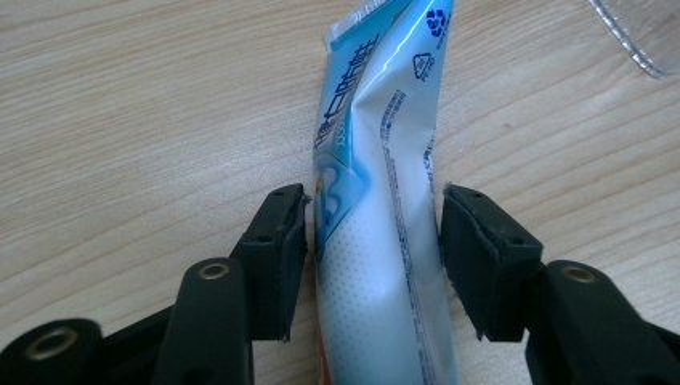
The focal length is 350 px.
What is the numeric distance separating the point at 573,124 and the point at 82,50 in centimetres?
18.9

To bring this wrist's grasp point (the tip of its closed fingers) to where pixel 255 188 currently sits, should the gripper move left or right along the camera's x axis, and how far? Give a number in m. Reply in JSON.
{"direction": "left", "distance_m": 0.039}

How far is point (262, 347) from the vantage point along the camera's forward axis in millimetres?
110

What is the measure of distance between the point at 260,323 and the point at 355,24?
0.085 m

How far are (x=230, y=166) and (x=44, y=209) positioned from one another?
0.068 meters

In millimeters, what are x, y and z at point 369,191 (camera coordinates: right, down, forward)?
(7, 0, 79)

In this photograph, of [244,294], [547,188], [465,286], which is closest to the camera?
[244,294]

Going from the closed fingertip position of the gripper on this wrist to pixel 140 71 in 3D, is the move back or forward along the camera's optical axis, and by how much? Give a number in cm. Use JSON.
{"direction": "forward", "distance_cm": 2.1}

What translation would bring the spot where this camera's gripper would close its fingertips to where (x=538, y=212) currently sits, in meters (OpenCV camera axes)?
(0.057, -0.001, 0.003)

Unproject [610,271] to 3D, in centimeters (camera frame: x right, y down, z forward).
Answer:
(8.7, 2.5, 11.1)

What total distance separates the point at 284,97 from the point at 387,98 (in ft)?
0.180

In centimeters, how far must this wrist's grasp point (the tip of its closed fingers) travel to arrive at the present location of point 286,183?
3.2

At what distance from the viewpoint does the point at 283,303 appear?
74 millimetres

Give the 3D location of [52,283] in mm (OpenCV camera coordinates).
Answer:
(-98, 31, 118)

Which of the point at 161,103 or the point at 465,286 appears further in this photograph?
the point at 161,103

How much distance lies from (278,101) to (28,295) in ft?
0.355

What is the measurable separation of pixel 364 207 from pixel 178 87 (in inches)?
3.81

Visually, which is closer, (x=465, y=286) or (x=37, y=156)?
(x=465, y=286)

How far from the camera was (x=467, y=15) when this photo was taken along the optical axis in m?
0.134

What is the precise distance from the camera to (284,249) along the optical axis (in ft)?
0.245

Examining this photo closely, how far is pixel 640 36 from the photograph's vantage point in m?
0.122

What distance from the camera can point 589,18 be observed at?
5.19 inches

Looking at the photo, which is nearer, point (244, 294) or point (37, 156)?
point (244, 294)

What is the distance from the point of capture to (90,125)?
0.428 ft

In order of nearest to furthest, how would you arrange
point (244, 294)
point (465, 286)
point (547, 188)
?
point (244, 294), point (465, 286), point (547, 188)

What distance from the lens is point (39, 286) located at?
0.118m

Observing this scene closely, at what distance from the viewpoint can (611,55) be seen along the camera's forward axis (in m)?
0.128
